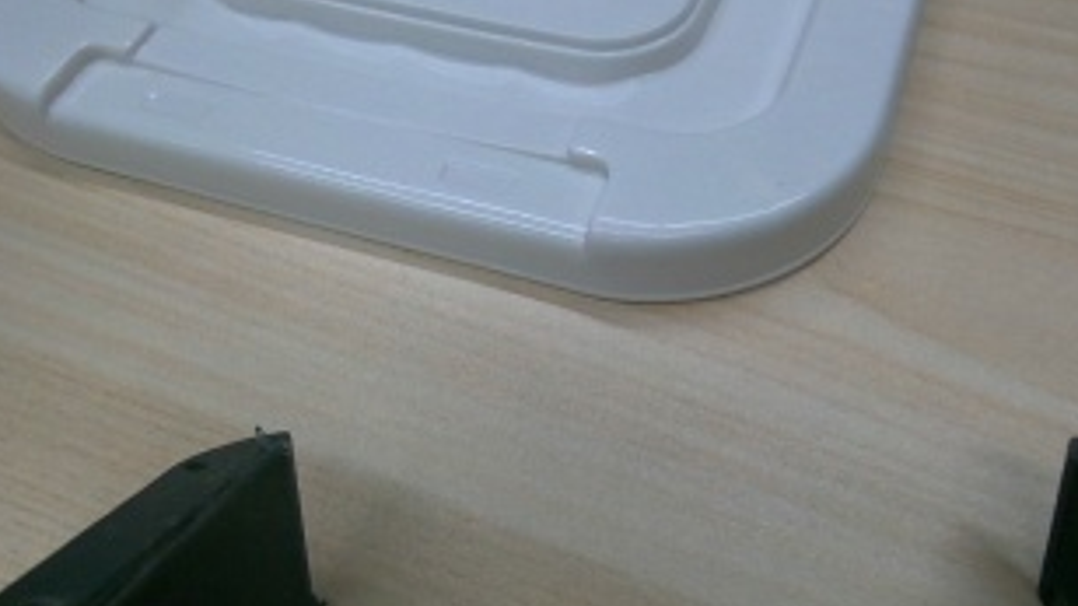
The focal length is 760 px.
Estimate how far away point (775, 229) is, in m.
0.11
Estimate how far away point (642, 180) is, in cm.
11.2
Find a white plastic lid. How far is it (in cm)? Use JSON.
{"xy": [614, 141], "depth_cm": 11.6}
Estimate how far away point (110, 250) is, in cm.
12.3
